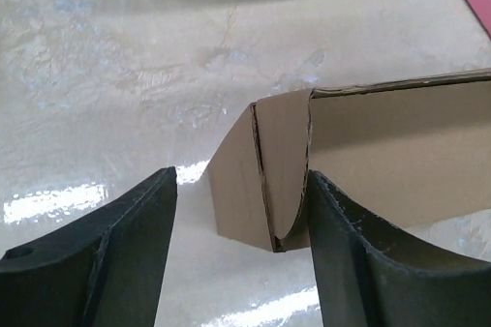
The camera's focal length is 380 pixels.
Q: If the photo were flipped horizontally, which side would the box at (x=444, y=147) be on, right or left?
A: Left.
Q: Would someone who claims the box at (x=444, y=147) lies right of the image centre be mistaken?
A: No.
